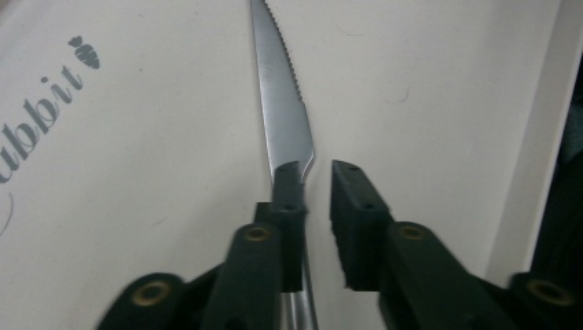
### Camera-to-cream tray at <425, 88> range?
6.1 inches

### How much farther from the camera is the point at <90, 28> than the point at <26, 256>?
1.0 inches

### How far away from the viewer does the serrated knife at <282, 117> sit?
5.6 inches

